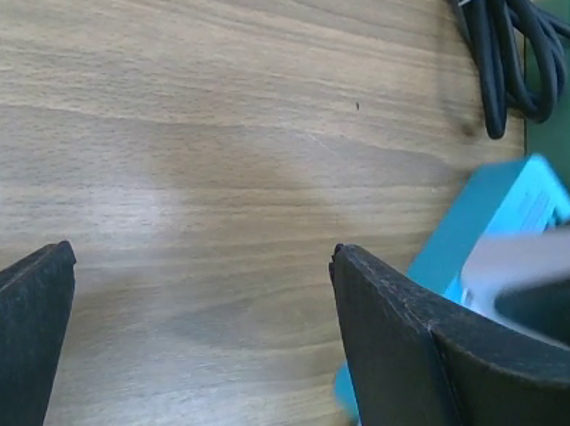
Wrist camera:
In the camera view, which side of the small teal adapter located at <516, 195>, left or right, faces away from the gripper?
right
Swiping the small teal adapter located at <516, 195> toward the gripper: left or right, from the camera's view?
left
